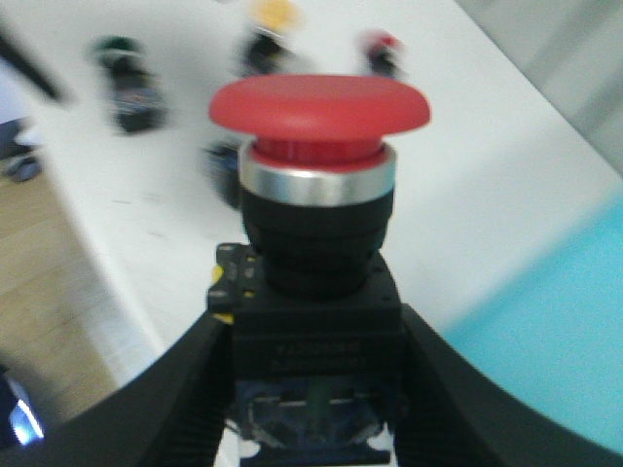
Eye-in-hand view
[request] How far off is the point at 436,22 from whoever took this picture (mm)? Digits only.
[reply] 547
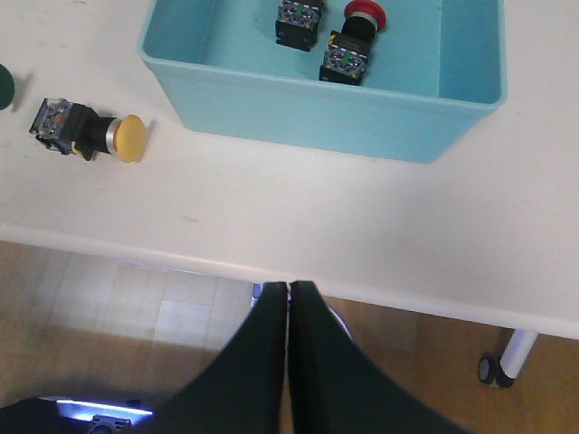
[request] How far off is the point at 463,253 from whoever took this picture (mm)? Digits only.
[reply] 353
